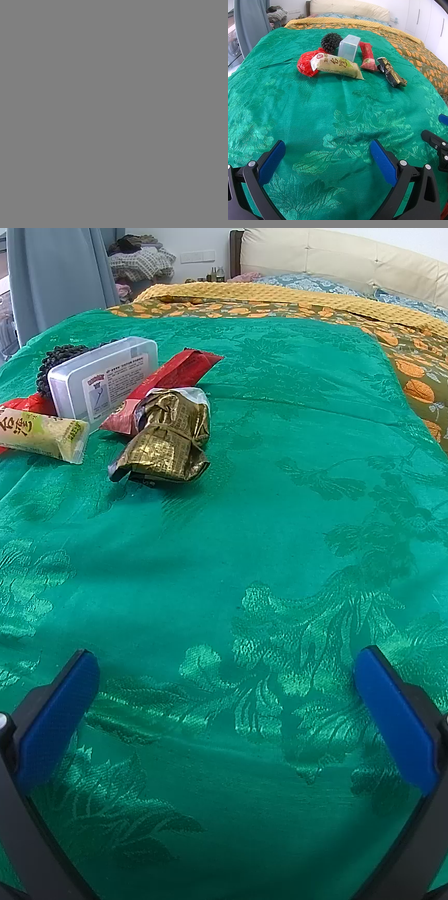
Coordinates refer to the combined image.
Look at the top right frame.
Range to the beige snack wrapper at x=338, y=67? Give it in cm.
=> Close to 16 cm.
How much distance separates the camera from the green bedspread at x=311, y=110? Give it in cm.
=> Depth: 13 cm.
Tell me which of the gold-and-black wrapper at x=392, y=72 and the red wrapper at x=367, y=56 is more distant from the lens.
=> The red wrapper.
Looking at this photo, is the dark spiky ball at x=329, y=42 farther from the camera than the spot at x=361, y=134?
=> Yep
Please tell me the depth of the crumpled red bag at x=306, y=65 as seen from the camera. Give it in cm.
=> Around 16 cm.
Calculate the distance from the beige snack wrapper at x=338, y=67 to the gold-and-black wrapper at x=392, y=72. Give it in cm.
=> About 10 cm apart.
